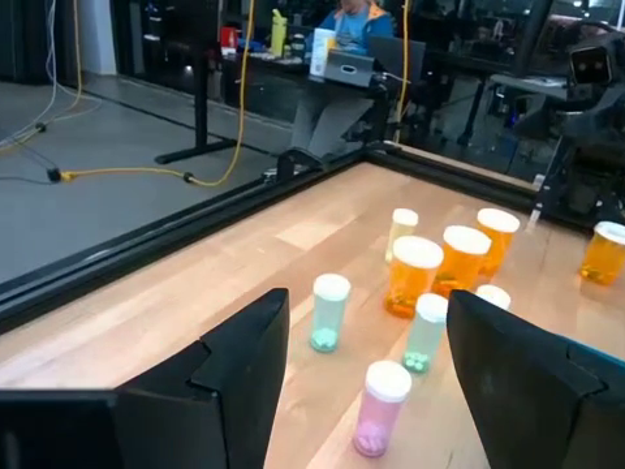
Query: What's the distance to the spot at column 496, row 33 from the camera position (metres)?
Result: 3.09 metres
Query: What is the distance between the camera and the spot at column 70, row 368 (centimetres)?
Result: 29 centimetres
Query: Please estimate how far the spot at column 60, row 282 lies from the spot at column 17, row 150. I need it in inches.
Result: 121 inches
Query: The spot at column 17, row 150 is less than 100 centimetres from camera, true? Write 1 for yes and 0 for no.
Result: 0
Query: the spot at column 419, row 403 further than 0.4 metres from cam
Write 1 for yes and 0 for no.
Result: 0
